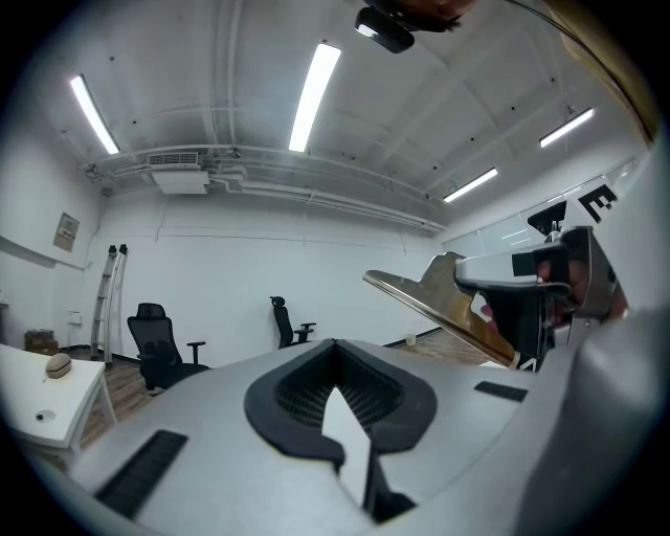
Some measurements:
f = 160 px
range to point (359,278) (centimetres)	296
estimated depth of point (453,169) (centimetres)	257
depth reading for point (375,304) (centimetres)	296
